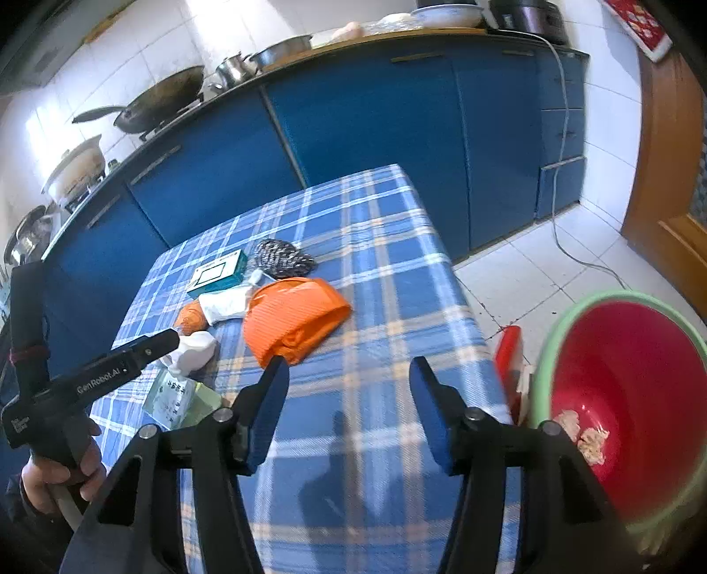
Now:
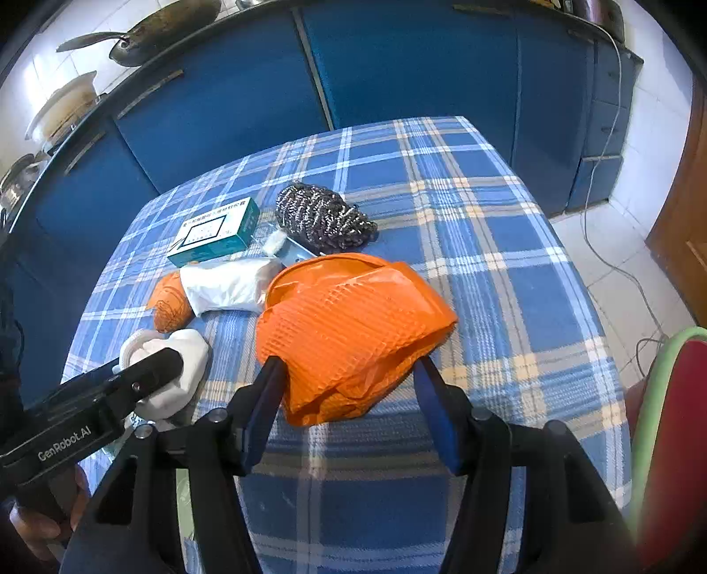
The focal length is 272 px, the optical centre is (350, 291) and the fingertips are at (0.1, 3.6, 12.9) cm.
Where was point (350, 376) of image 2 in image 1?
[286, 335]
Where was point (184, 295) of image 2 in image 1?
[202, 313]
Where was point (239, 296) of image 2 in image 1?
[235, 308]
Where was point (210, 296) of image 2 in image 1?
[219, 311]
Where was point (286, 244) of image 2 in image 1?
[263, 277]
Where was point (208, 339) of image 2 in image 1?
[217, 337]
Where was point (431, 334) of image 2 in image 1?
[330, 312]
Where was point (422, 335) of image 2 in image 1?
[324, 313]
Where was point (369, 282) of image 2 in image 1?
[298, 290]
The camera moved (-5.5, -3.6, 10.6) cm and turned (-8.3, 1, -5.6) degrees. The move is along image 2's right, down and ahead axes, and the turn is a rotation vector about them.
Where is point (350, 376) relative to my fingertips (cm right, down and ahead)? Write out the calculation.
In image 1: (286, 335)
Lens distortion: small
Without the rotation = (286, 335) rotated by (8.3, -1, 5.6) degrees = (280, 289)
Parallax in y = 289 - 376 = -87 px
Pixels from centre = 289 - 291 = -2 px
Depth = (focal length * move down - pixels from centre * move ahead) / parallax = (272 * (-3.6) - (-2) * 10.6) / (-87) = (-979.2 - (-21.2)) / (-87) = -958 / (-87) = 11.0 cm
Right of the camera = (x - centre x) * depth / focal length = (350 - 350) * 11.0 / 272 = 0.0 cm
Down from the camera = (y - centre y) * depth / focal length = (376 - 291) * 11.0 / 272 = 3.4 cm
From the fingertips = (right, down, depth) - fingertips = (0.0, 3.4, 11.0) - (0.1, 3.6, 12.9) = (-0.1, -0.2, -1.9) cm
Between the fingers? yes
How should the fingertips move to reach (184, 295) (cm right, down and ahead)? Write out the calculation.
In image 1: (202, 313)
Lens distortion: large, but it mostly cancels out here
Without the rotation = (202, 313) rotated by (8.3, -1, 5.6) degrees = (196, 259)
Parallax in y = 259 - 295 = -36 px
Pixels from centre = 259 - 291 = -32 px
Depth = (focal length * move down - pixels from centre * move ahead) / parallax = (272 * (-3.6) - (-32) * 10.6) / (-36) = (-979.2 - (-339.2)) / (-36) = -640 / (-36) = 17.8 cm
Right of the camera ≈ -12.5 cm
Down from the camera ≈ 0.3 cm
From the fingertips = (right, down, depth) - fingertips = (-12.5, 0.3, 17.8) - (0.1, 3.6, 12.9) = (-12.6, -3.3, 4.9) cm
Between the fingers? no
